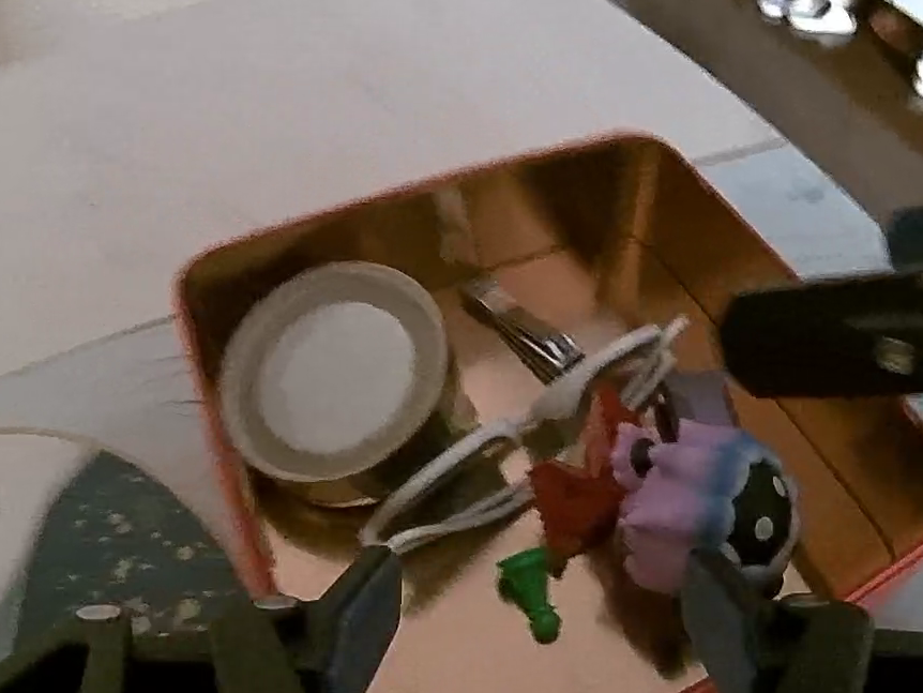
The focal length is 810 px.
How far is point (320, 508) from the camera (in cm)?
24.7
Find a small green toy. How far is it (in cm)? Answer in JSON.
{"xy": [530, 590], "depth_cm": 23.1}
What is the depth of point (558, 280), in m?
0.322
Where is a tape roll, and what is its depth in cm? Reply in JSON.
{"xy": [337, 387], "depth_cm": 24.1}
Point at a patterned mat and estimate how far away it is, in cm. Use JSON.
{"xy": [123, 547], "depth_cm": 23.8}
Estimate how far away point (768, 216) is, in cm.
36.3
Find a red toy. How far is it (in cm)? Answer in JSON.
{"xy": [573, 505], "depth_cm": 22.9}
